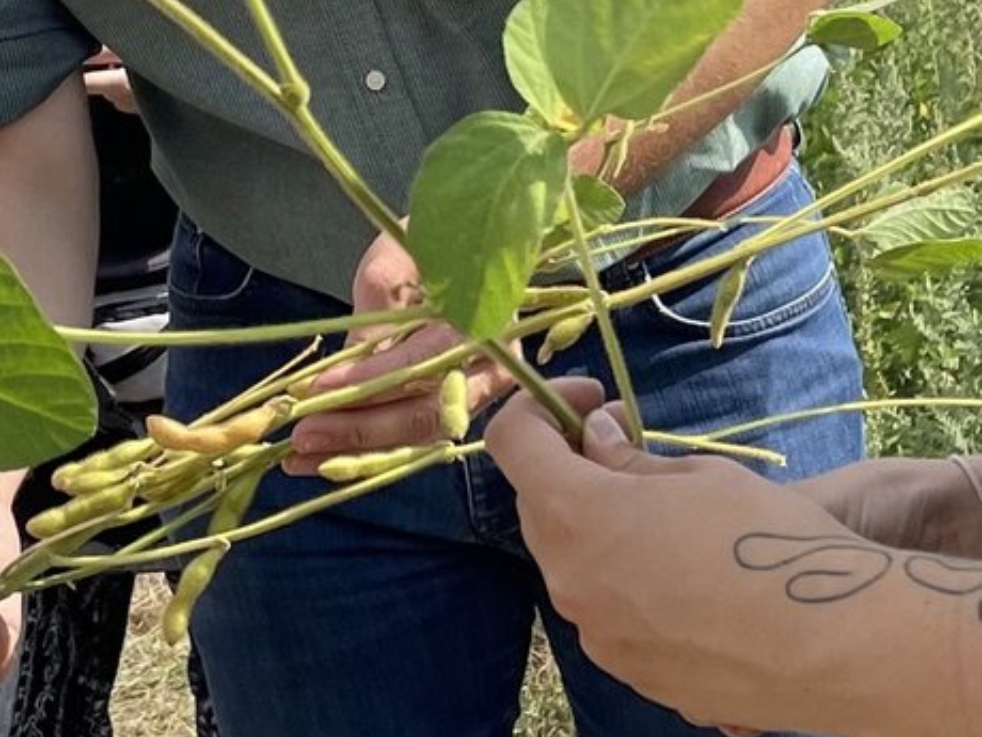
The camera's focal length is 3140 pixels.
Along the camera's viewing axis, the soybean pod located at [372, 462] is 4.3 ft out.
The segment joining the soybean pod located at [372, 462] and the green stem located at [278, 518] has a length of 0.2 ft.
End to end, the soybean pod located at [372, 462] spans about 0.2 ft.
